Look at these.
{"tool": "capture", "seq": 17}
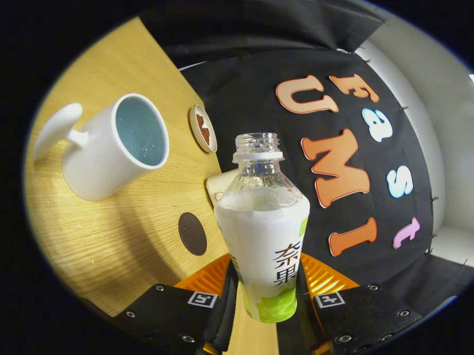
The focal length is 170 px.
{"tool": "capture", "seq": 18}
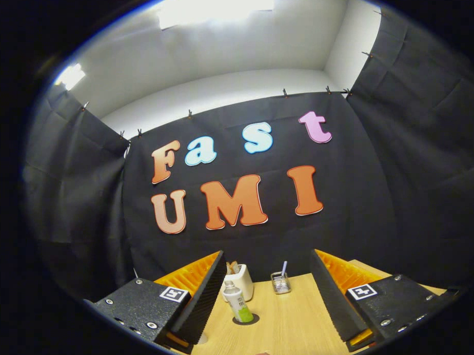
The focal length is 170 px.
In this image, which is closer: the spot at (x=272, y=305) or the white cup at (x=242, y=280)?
spot at (x=272, y=305)
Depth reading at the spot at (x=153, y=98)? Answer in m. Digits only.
2.372
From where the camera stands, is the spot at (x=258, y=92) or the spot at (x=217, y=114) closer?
spot at (x=217, y=114)
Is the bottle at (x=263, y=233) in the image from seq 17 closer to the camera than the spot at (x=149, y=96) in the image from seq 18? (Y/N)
Y.
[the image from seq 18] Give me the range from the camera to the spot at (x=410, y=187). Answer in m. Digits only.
0.528
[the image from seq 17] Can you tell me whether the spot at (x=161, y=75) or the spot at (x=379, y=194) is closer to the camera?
spot at (x=161, y=75)
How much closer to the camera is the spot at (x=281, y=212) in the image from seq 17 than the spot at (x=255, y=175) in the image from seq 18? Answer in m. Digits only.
0.873
